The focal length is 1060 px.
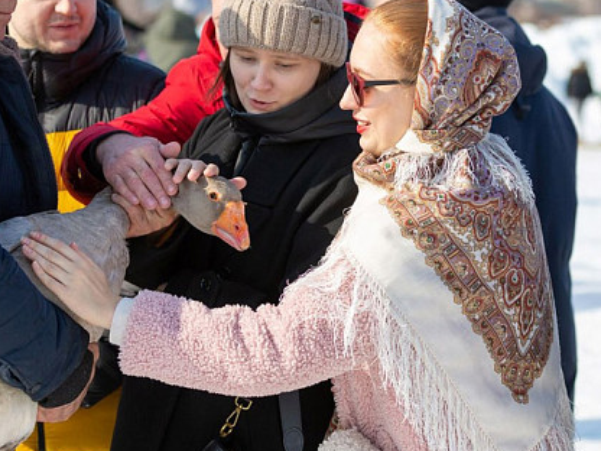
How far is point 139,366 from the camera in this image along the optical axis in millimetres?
2319

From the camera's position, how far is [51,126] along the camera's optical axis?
3.70 m

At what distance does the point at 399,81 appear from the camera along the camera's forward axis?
7.82 feet

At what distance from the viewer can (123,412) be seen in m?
2.80

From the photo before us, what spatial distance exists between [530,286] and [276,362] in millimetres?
612

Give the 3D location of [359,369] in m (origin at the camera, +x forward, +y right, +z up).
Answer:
(2.43, 0.13, -0.33)

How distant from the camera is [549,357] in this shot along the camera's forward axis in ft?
8.17

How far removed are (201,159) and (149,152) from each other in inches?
8.4

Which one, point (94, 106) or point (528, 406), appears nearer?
point (528, 406)

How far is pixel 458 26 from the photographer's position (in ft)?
7.54

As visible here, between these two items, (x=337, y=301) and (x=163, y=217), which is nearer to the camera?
(x=337, y=301)

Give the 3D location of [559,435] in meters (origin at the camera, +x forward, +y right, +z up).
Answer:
(2.49, 0.61, -0.50)

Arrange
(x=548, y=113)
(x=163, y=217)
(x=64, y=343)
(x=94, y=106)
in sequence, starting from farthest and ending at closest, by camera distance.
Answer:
(x=548, y=113) → (x=94, y=106) → (x=163, y=217) → (x=64, y=343)

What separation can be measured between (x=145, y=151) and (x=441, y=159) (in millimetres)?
802

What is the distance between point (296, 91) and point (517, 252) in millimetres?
815

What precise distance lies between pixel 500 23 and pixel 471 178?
2413mm

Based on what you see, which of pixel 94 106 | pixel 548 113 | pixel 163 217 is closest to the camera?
pixel 163 217

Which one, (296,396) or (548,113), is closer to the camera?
(296,396)

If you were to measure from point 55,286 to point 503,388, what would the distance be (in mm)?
1011

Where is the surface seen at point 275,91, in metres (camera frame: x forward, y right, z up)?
(2.84, -0.07, 0.36)

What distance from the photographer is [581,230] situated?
11898 millimetres

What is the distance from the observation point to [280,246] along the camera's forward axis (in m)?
2.73

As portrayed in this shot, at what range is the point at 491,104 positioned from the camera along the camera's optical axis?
236cm
